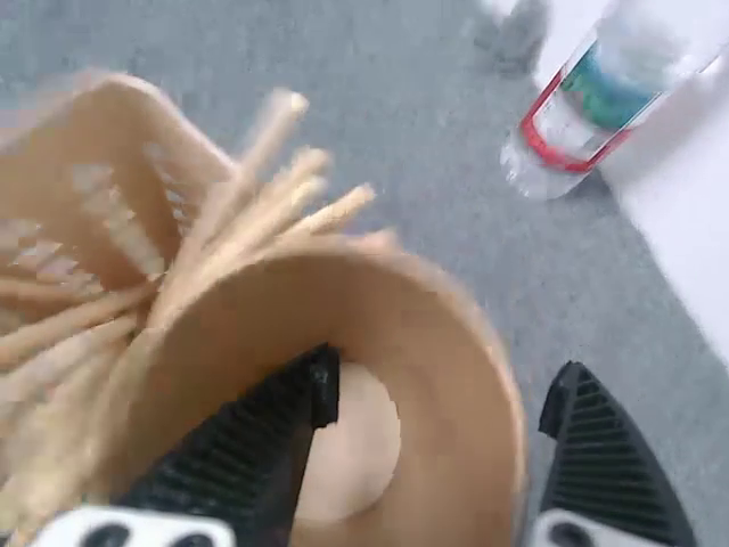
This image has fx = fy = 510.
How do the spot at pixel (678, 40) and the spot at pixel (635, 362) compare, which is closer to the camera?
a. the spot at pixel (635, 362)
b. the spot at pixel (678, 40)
b
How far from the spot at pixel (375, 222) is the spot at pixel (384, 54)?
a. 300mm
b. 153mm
b
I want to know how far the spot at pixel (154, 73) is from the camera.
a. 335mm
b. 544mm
a
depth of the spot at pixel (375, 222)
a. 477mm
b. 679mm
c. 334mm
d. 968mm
c
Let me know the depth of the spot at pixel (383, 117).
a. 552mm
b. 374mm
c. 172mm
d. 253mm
b
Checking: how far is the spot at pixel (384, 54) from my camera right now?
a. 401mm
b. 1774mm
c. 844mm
a
